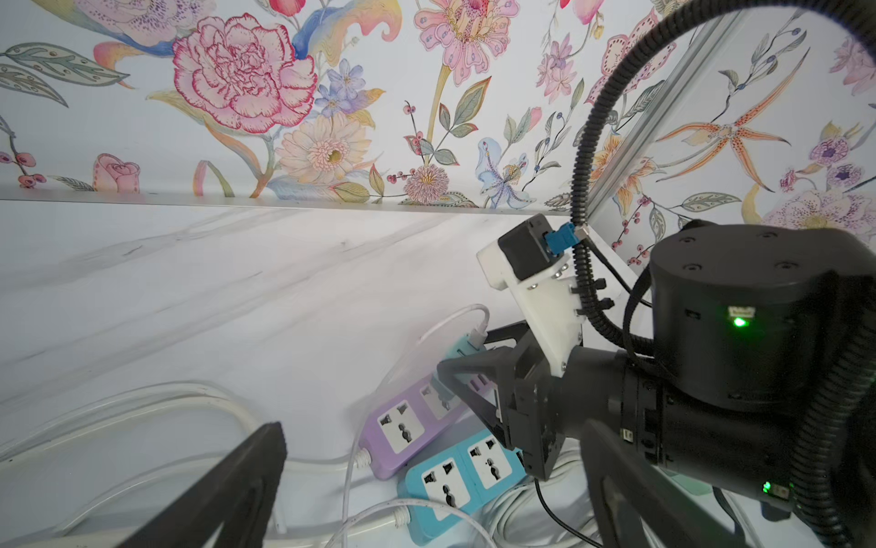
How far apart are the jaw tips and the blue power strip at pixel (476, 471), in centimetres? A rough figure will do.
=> 21 cm.
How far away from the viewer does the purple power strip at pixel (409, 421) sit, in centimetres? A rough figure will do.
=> The camera is 28 cm from the purple power strip at pixel (409, 421).
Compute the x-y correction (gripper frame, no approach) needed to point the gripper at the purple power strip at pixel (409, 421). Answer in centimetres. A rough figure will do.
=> To center the purple power strip at pixel (409, 421) on the tool axis, the gripper moves 2 cm to the left and 16 cm down.
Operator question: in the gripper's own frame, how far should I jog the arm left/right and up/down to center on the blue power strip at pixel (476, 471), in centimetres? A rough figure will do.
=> The in-plane displacement from the gripper axis to the blue power strip at pixel (476, 471) amounts to 4 cm to the right and 18 cm down.
